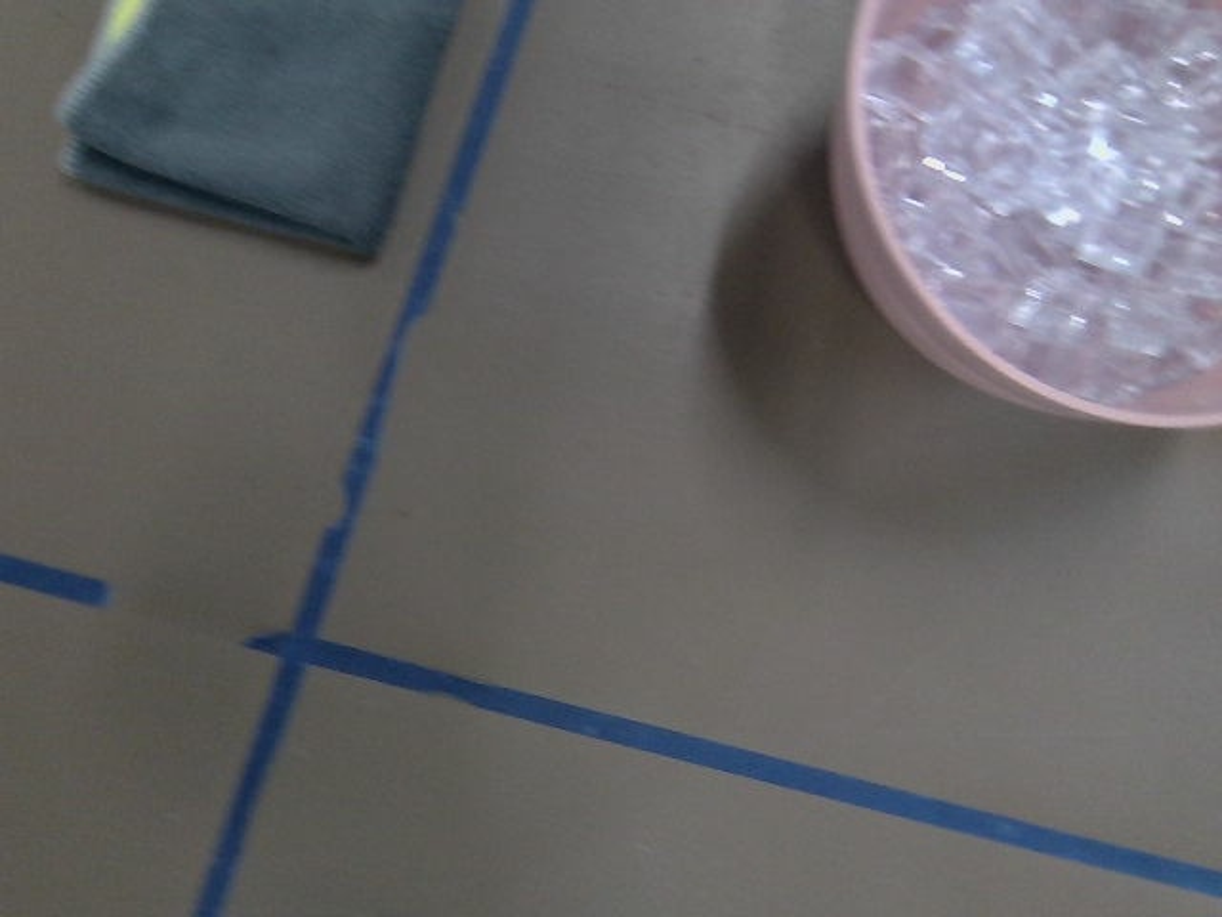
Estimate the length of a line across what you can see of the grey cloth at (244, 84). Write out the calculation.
Physical size ≈ 12.0 cm
Edge pixels: (93, 45), (418, 131)
Apparent size = √((418 - 93)² + (131 - 45)²) = 336 px
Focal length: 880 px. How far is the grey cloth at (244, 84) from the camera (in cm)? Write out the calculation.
Distance from the camera = focal length · physical size / apparent size = 880 · 12.0 / 336 = 31.4 cm
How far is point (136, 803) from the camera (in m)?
0.31
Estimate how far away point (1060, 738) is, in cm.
35.3
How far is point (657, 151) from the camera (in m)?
0.35
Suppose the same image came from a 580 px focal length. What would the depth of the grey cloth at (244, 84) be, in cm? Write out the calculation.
Distance from the camera = focal length · physical size / apparent size = 580 · 12.0 / 336 = 20.7 cm
